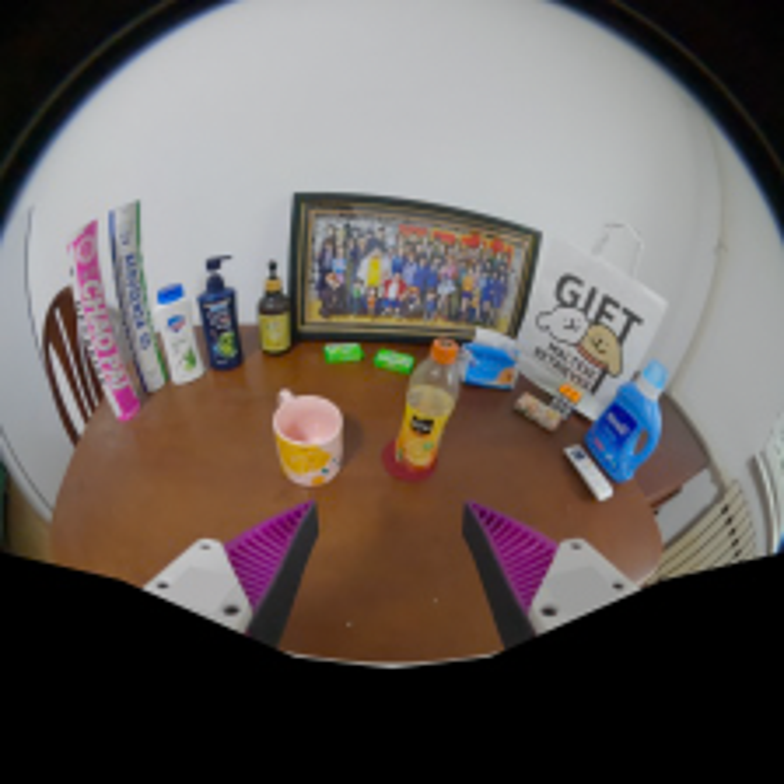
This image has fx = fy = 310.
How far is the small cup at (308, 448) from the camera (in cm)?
44.5
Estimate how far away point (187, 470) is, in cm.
38.9
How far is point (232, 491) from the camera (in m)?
0.384
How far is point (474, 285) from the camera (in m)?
0.729
